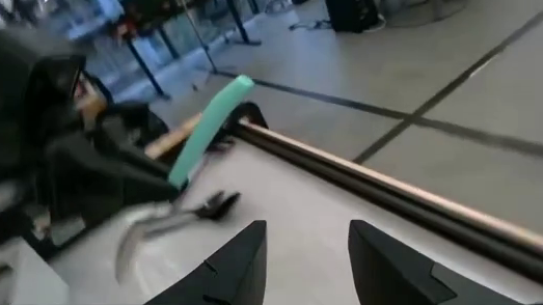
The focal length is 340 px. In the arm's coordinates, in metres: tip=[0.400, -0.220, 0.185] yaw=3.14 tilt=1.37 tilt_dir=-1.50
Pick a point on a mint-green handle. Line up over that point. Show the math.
Mint-green handle: at (213, 119)
Spot straight below the gripper: below the picture
Offset right in the picture ≈ -0.054 m
Offset up in the picture ≈ 0.116 m
Picture right, in the arm's axes = (cos(yaw), sin(yaw)) = (cos(3.14), sin(3.14)) = (-1.000, 0.002)
Picture up, in the arm's axes = (-sin(yaw), cos(yaw)) = (-0.002, -1.000)
Move = offset right × picture right + offset up × picture up = -0.054 × (-1.000, 0.002) + 0.116 × (-0.002, -1.000) = (0.054, -0.116) m
New position = tip + move = (0.400, -0.220) + (0.054, -0.116) = (0.454, -0.336) m
Length of the move = √(0.054² + (-0.116)²) = 0.128 m
Lined up before moving (within 0.02 m)? 0.128 ≥ 0.02, so no
